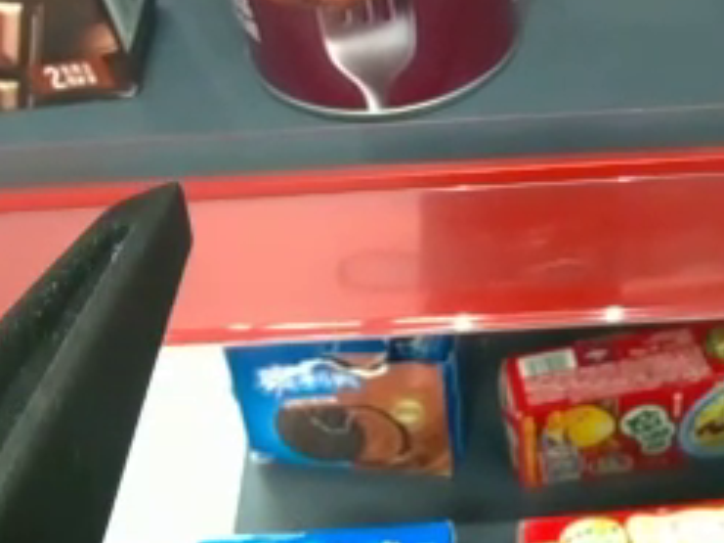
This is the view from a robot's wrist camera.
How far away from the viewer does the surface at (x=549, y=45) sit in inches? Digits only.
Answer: 8.7
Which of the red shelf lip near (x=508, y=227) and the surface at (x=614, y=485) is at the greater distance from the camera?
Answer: surface at (x=614, y=485)
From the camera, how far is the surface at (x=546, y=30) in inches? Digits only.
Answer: 8.9
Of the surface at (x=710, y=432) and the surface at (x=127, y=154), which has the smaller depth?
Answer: surface at (x=127, y=154)
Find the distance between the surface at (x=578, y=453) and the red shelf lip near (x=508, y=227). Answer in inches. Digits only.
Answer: 15.2
